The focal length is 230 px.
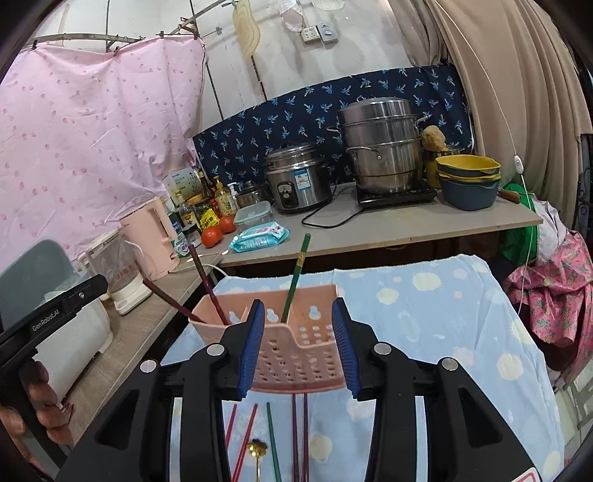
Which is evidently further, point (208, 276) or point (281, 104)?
point (281, 104)

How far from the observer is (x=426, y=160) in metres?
0.770

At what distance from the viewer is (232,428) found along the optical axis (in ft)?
0.813

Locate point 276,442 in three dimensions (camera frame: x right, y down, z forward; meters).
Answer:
(-0.028, 0.252, 0.221)

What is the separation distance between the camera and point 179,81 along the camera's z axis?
87.3 cm

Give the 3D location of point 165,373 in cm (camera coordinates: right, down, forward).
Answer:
(-4.9, 4.5, 6.5)

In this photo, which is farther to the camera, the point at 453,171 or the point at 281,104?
the point at 281,104

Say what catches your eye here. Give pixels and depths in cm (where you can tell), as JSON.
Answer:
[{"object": "pink plastic utensil holder", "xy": [292, 341], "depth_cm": 23.8}, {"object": "gold spoon", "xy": [257, 450]}, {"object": "light blue cloth", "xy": [426, 319], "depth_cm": 34.0}]

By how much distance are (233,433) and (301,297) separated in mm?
227

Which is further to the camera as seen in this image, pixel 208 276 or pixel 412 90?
pixel 412 90

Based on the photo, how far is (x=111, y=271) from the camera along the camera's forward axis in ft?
1.675

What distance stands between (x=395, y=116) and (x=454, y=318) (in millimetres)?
589

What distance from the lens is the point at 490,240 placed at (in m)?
0.584

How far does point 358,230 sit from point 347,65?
36.04 inches

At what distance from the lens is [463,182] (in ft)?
1.713

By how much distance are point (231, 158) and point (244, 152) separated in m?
0.091

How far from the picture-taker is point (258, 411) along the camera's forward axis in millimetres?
270

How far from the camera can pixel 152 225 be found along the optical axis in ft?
2.090
